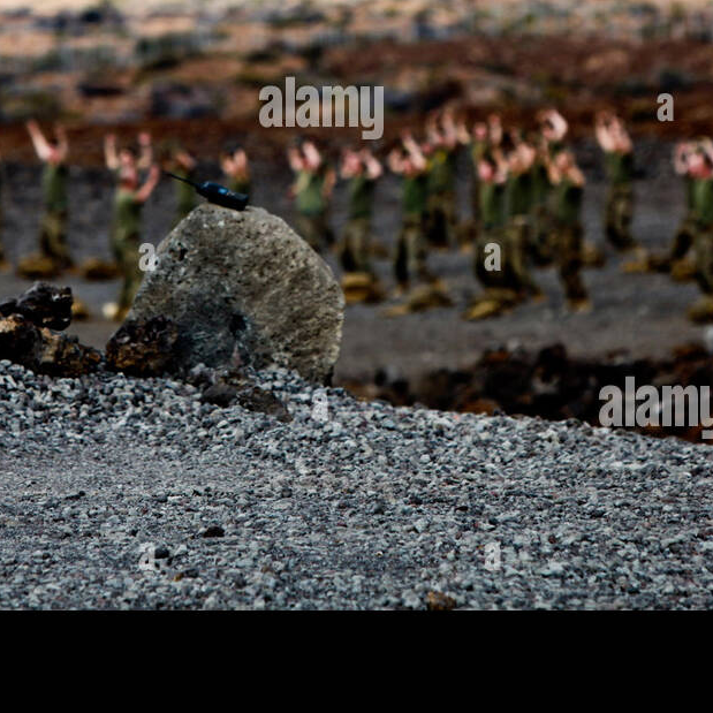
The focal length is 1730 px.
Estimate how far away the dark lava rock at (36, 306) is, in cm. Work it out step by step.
Edges: (0, 305), (72, 317)
True size ≈ 38.5 cm
Size in the image = √((72 - 0)² + (317 - 305)²) = 73 px
Distance from the camera = focal length · true size / size in the image = 1730 · 38.5 / 73 = 912.4 cm
